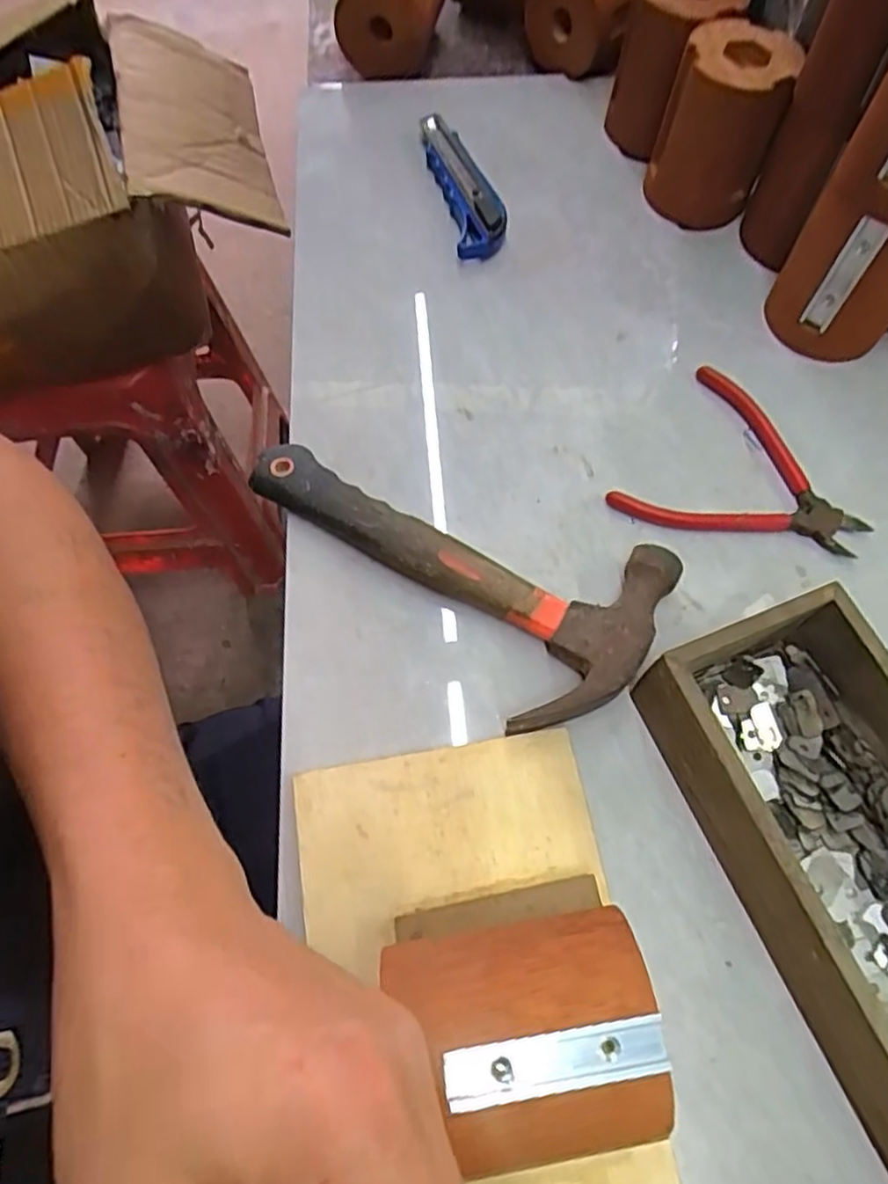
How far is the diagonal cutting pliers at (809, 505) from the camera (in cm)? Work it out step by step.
Edges: (606, 497), (871, 530)
Physical span across the view ≈ 16.1 cm
Span in pixels = √((871 - 606)² + (530 - 497)²) = 267 px
Focal length ≈ 710 px
Depth = focal length × physical span / span in pixels = 710 × 16.1 / 267 = 42.8 cm
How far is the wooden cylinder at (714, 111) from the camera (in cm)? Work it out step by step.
Edges: (757, 25), (682, 229)
Physical span across the view ≈ 15.2 cm
Span in pixels = √((757 - 682)² + (229 - 25)²) = 217 px
Depth = focal length × physical span / span in pixels = 710 × 15.2 / 217 = 49.7 cm
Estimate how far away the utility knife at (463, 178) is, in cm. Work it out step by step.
Edges: (437, 113), (487, 259)
Physical span across the view ≈ 11.4 cm
Span in pixels = √((487 - 437)² + (259 - 113)²) = 154 px
Depth = focal length × physical span / span in pixels = 710 × 11.4 / 154 = 52.6 cm
